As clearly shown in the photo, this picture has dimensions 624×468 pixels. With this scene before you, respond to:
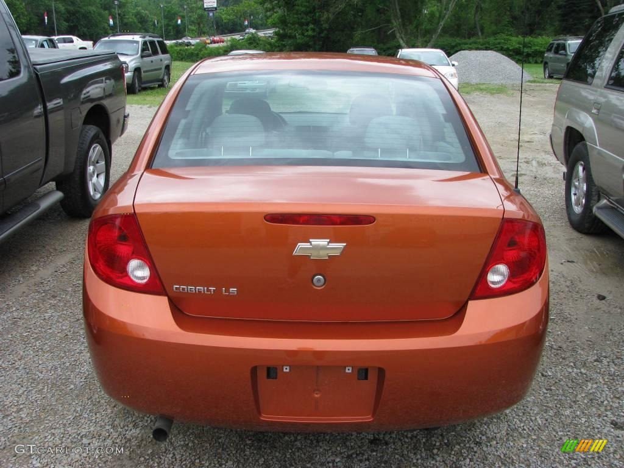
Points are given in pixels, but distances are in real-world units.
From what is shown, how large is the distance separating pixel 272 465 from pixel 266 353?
73 cm

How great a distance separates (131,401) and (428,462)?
1.24m

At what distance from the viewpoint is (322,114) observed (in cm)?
277

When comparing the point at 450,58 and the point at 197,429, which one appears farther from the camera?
the point at 450,58

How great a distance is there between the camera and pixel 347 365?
78.6 inches

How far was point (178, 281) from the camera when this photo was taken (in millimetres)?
2043

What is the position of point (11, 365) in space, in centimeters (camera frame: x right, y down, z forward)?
(-161, 70, 318)

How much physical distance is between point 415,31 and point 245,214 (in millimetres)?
51470

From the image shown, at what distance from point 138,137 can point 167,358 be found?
956 cm

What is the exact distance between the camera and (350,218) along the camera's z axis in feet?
6.45

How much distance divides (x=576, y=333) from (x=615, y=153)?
1.58 meters

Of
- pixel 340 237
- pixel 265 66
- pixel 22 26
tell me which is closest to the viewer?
pixel 340 237

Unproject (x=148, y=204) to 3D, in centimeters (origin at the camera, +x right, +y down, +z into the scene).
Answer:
(-57, -10, 208)

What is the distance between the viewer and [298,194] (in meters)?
2.05

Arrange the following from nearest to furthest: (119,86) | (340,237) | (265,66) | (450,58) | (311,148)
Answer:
(340,237)
(311,148)
(265,66)
(119,86)
(450,58)

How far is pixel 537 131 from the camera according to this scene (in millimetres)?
11891

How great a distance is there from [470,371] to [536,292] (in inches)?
16.0

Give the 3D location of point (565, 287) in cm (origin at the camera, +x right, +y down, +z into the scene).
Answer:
(184, 39, 432)

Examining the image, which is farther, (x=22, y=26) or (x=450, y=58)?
(x=22, y=26)

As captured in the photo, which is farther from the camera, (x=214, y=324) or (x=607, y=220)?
(x=607, y=220)

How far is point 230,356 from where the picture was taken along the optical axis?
78.3 inches

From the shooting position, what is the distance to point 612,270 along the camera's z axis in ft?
15.2

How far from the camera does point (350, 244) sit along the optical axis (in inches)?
77.3
